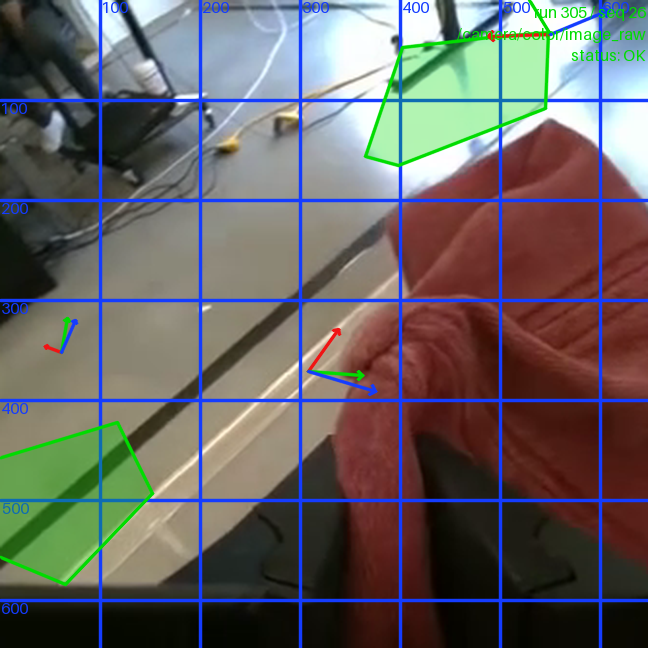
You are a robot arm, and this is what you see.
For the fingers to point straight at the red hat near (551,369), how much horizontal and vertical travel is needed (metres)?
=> Right 0.034 m / up 0.011 m
